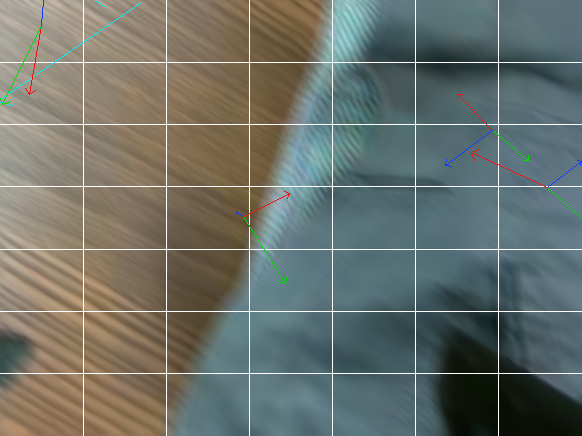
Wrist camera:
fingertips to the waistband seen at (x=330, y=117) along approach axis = 11.3 cm
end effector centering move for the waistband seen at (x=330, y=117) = right by 3.9 cm / up by 0.2 cm
